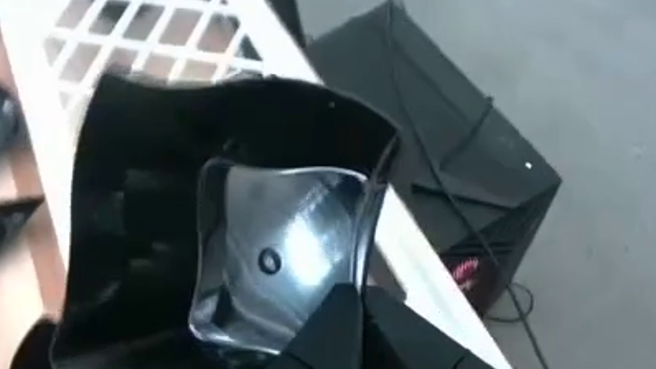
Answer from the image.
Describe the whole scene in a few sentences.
A small, clear, shiny square dish with wavy edges sits on a larger black wavy-edged dish, with dark gripper fingers at the bottom edge. Beneath them is a white frame with a lattice pattern. To the right, a black boxy object with a cable lies on a grey floor.
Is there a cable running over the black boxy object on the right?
Yes, a dark cable.
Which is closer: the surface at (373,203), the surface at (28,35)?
The surface at (373,203)
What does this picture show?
It shows a gripper's view of a small shiny square dish and a larger black wavy-edged one above a white lattice surface, with a black boxy object on the grey floor nearby.
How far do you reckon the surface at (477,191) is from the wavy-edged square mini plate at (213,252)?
About 68.1cm
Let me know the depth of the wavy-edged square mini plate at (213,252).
About 14.2cm
